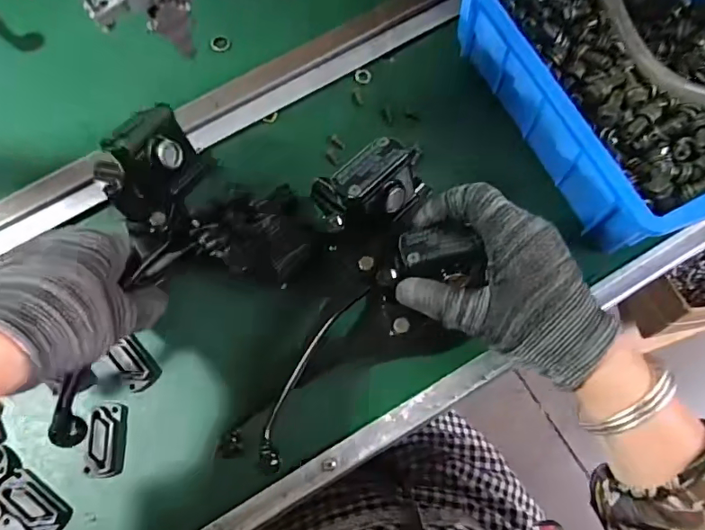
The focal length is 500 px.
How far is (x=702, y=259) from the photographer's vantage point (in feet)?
2.740

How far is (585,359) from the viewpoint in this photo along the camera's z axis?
0.268 metres

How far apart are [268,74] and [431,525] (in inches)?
14.80

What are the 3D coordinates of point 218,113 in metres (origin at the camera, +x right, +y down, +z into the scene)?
(-0.105, -0.119, 0.409)

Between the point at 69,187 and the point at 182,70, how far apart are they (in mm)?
131

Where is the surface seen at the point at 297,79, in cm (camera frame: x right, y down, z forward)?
(-4.5, -15.1, 42.4)

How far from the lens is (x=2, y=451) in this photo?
34.3cm

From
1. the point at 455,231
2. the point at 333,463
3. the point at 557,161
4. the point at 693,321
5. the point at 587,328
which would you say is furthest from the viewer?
the point at 693,321

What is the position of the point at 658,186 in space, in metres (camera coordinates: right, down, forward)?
(0.203, -0.051, 0.334)

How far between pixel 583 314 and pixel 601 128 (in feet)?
0.508

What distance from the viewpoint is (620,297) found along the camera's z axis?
1.204ft

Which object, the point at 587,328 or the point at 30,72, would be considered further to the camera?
the point at 30,72

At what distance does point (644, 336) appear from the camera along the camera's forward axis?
854mm

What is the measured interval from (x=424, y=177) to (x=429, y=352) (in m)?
0.140

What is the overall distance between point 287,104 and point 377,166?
134 mm

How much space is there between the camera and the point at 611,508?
30.6cm

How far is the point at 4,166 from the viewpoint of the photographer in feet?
1.361

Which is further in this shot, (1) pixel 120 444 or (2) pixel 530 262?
(1) pixel 120 444

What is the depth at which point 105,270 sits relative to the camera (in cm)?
27.9

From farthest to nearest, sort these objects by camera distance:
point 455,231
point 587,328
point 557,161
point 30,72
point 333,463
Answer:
point 30,72 → point 557,161 → point 333,463 → point 455,231 → point 587,328

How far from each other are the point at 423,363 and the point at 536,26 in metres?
0.263

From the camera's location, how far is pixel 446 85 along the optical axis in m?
0.423

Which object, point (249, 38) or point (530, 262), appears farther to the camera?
point (249, 38)
